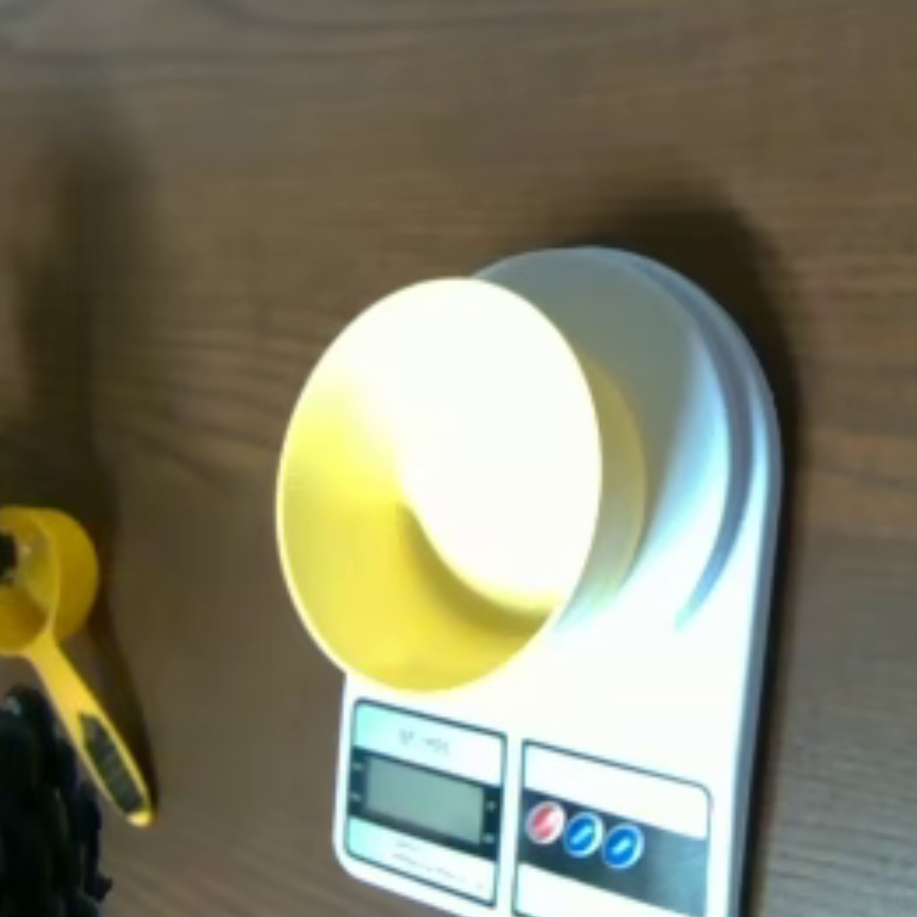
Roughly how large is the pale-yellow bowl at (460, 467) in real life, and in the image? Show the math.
Actual size ≈ 11.0 cm
Edges: (351, 327), (538, 635)
Size in the image = √((538 − 351)² + (635 − 327)²) = 360 px
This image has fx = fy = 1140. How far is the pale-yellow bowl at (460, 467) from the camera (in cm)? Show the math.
Distance = focal length × actual size ÷ size in the image = 1140 × 11.0 ÷ 360 = 34.8 cm
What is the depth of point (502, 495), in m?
0.361
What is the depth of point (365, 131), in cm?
49.0
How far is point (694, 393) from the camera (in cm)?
33.7
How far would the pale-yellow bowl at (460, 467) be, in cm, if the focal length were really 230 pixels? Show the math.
Distance = focal length × actual size ÷ size in the image = 230 × 11.0 ÷ 360 = 7.0 cm
